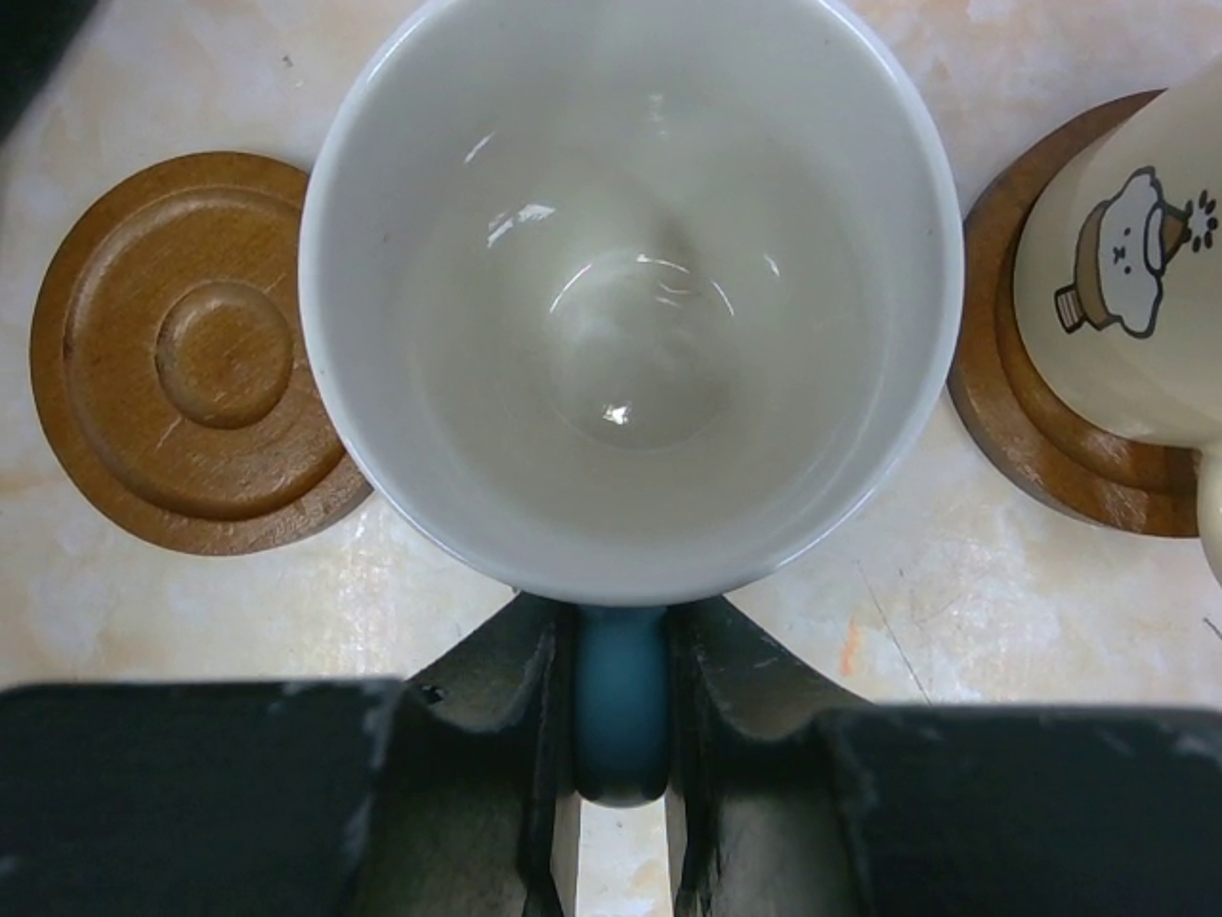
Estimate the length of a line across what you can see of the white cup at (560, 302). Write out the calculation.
Real span ≈ 8.2 cm
Edge pixels: (302, 302), (959, 302)
Apparent span = 959 - 302 = 657 px
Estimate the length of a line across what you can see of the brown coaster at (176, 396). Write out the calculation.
Real span ≈ 10.7 cm
Edge pixels: (147, 170), (224, 552)
Apparent span = √((224 - 147)² + (552 - 170)²) = 390 px
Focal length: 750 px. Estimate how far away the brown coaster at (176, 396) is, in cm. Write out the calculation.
Distance from the camera = focal length · real span / apparent span = 750 · 10.7 / 390 = 20.6 cm
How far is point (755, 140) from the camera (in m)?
0.117
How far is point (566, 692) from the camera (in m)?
0.077
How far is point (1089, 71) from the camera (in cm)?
19.0
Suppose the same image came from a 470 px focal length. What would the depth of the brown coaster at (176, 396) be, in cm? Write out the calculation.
Distance from the camera = focal length · real span / apparent span = 470 · 10.7 / 390 = 12.9 cm
